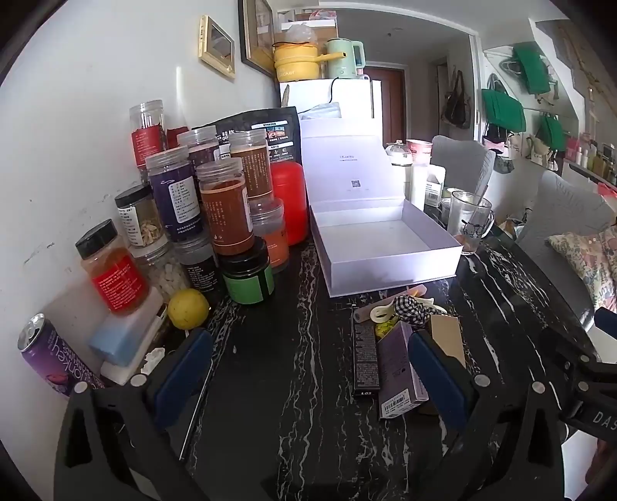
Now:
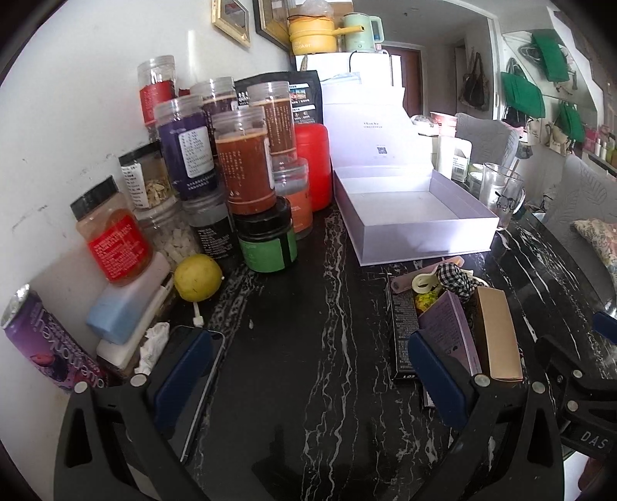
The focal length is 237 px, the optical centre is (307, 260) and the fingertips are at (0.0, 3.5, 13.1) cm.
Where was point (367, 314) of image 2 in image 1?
[333, 341]
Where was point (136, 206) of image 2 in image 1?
[132, 243]
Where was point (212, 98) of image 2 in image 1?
[197, 147]
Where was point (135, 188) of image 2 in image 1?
[131, 228]
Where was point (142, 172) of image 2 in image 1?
[136, 214]
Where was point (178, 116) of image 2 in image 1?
[167, 168]
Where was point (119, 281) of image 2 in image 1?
[121, 312]
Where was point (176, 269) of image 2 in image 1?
[169, 301]
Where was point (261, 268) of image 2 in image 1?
[243, 300]
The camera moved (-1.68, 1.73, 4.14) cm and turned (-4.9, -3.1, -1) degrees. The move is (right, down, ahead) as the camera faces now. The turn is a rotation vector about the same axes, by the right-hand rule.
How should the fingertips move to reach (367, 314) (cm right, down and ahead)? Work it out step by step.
Same point in image 1: (333, 341)
Lens distortion: small
Corrected for the turn = (333, 341) rotated by (4.9, 3.1, 1) degrees = (344, 320)
Parallax in x = 344 - 367 = -23 px
Pixels from centre = 344 - 307 = 37 px
Depth = (focal length · move right - pixels from centre · move ahead) / parallax = (237 · (-1.68) - 37 · 4.14) / (-23) = (-398.16 - 153.18) / (-23) = -551.34 / (-23) = 24.0 cm
Right of the camera ≈ 6.3 cm
Down from the camera ≈ 5.7 cm
Offset = (right, down, depth) - fingertips = (6.3, 5.7, 24.0) - (0.0, 3.5, 13.1) = (6.3, 2.2, 10.9) cm
Between the fingers? no
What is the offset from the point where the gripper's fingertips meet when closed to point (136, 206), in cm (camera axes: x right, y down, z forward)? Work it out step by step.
Same point in image 1: (132, 243)
Lens distortion: too large to triangulate
Depth ≈ 24.1 cm
Right of the camera ≈ -21.9 cm
Down from the camera ≈ -7.0 cm
Offset = (right, down, depth) - fingertips = (-21.9, -7.0, 24.1) - (0.0, 3.5, 13.1) = (-21.9, -10.5, 11.0) cm
Between the fingers? no
